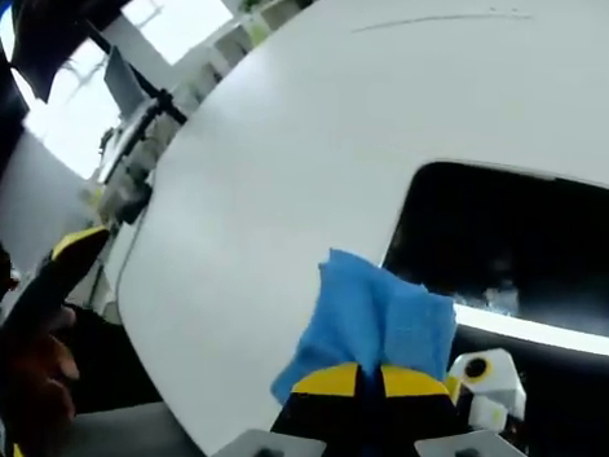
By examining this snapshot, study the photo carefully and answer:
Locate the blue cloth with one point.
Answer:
[366, 320]

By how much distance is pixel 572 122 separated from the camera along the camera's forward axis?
112mm

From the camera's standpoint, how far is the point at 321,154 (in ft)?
0.760

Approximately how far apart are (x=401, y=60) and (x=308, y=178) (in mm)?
182

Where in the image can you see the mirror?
[573,302]

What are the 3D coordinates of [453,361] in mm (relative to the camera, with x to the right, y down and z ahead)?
(65, 61, 100)

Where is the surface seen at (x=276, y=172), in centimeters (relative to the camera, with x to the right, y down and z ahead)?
(-2.8, -5.2, 25.5)

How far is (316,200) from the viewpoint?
20.6 centimetres

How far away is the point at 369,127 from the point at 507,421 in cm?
22.7

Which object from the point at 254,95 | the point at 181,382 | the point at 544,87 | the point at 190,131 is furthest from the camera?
the point at 190,131

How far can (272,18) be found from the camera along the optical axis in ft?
9.736

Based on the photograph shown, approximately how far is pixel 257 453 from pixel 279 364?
11.0 cm

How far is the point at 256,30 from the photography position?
119.28 inches

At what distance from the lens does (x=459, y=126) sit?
0.166 m

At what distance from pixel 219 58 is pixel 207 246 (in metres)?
4.975

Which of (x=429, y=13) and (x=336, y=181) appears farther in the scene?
(x=429, y=13)

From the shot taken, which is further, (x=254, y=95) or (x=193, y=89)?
(x=193, y=89)

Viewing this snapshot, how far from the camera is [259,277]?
7.91 inches

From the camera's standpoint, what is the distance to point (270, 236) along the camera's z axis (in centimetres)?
21.5
